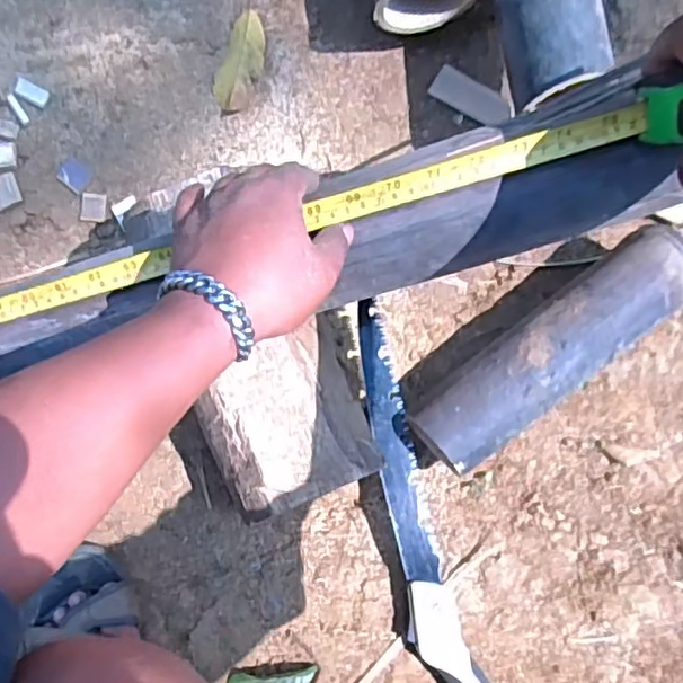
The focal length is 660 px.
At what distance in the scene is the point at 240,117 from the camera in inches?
26.64

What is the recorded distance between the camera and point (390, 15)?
2.084 ft

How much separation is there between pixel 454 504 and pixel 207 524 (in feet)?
0.791

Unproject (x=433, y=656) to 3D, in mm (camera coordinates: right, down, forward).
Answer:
(83, 291, 588)

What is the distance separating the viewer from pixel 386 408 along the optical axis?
2.015 ft

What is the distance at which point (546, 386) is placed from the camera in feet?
1.951

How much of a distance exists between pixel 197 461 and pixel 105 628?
0.177 m

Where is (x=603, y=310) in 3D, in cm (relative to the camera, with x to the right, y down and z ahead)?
(21.5, -2.0, 60.4)

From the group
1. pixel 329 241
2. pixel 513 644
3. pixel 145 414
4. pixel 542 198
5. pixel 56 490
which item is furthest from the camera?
pixel 513 644

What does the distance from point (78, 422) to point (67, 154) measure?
0.462 meters

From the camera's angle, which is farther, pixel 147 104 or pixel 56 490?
pixel 147 104

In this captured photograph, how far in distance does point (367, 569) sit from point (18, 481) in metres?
0.439

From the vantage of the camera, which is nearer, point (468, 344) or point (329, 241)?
point (329, 241)

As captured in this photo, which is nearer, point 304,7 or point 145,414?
point 145,414

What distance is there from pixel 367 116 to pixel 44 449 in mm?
529

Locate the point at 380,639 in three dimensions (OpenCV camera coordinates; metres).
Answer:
(0.036, 0.286, 0.605)

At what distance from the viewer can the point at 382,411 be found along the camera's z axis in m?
0.614

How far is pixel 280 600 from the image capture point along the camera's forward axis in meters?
0.599

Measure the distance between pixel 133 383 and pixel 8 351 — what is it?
200 millimetres

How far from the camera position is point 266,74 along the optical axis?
68.6 cm

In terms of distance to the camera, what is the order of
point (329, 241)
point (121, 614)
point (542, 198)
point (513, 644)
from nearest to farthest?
1. point (329, 241)
2. point (542, 198)
3. point (121, 614)
4. point (513, 644)

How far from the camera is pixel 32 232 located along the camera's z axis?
0.634 m

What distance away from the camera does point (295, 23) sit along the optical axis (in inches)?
27.57
